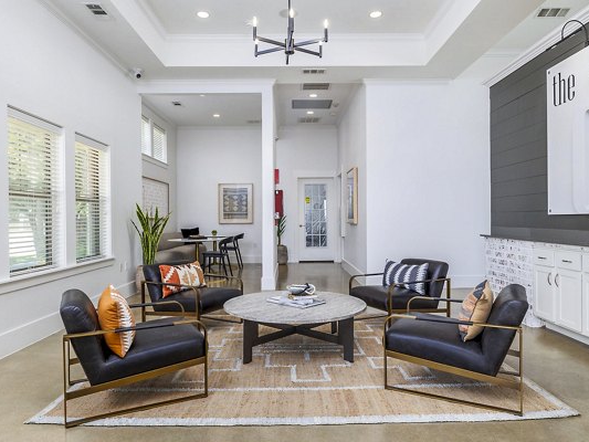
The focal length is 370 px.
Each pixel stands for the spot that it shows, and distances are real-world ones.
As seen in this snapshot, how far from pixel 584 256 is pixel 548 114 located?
161 centimetres

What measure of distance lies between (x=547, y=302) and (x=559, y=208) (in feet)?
3.18

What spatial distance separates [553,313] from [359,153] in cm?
369

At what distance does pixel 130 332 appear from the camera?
92.3 inches

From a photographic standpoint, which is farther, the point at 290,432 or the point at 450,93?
the point at 450,93

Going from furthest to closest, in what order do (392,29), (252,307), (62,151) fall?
(392,29)
(62,151)
(252,307)

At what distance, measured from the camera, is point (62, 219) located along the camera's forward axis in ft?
13.2

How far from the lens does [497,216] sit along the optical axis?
537 centimetres

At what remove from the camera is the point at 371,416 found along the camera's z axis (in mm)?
2226

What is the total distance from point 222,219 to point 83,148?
5044 mm

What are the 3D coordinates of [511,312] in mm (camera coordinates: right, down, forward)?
(1295, 545, 2246)

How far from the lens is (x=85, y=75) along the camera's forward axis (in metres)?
4.42

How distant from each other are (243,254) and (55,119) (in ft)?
20.0

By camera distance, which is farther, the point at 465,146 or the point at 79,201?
the point at 465,146

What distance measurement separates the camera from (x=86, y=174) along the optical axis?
14.9 feet

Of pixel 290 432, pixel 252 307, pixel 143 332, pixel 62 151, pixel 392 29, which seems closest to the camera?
pixel 290 432

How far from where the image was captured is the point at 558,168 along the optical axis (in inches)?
153

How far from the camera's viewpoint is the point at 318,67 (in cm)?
531

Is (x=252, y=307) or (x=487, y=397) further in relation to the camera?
(x=252, y=307)

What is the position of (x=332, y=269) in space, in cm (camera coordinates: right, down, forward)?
(83, 106, 830)

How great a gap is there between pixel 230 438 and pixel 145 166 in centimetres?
644

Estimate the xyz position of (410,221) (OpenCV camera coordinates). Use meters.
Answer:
(1.82, 0.01, 5.87)

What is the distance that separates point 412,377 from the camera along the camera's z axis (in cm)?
273
